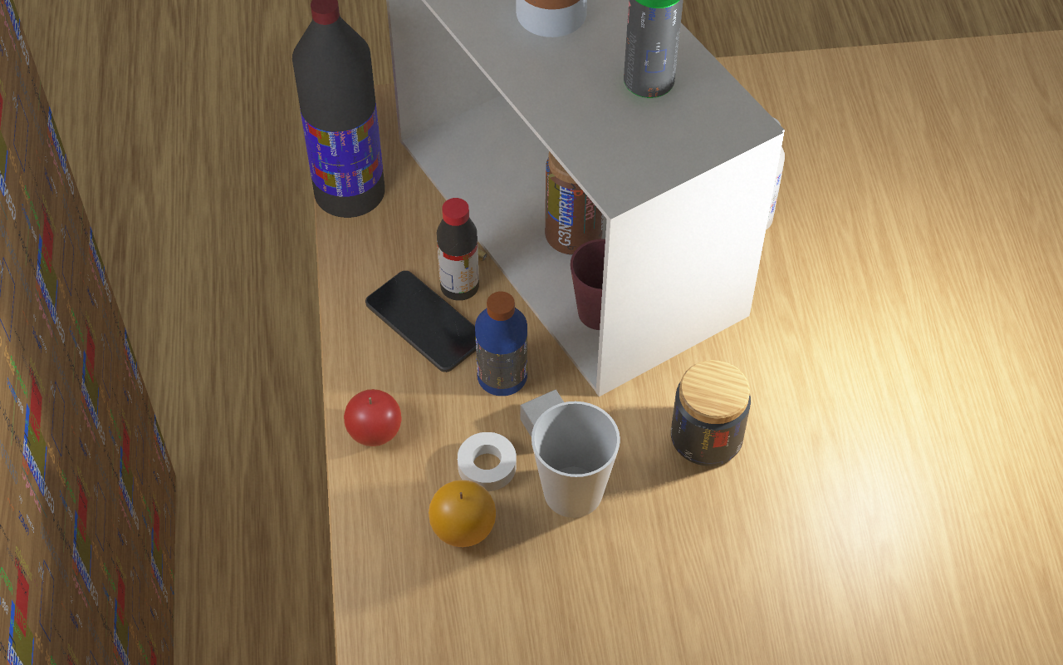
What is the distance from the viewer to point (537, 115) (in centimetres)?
169.1

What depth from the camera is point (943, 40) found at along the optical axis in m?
2.198

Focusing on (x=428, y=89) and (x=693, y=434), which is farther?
(x=428, y=89)

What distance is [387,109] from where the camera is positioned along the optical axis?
2124 millimetres

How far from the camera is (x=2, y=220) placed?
1.829 m

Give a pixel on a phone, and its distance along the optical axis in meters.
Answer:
(423, 320), 1.921 meters

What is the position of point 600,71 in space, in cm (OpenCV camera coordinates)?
(7.2, -27.2, 172.6)

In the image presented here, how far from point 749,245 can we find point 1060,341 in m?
0.403

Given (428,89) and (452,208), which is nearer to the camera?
(452,208)

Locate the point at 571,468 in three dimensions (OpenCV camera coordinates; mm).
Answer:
(44, 149, 1811)

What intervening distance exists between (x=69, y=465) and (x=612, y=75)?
0.857 metres

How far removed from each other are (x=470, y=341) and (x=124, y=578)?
0.756m

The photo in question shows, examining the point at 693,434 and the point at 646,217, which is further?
the point at 693,434

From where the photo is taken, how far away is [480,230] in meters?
2.000

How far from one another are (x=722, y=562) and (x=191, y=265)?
5.564 feet

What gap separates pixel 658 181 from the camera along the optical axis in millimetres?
1640

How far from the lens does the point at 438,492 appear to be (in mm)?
1737

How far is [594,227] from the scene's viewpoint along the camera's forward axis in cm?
194.3

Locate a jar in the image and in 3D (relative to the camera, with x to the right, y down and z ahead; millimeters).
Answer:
(710,412), at (189, 84, 1740)
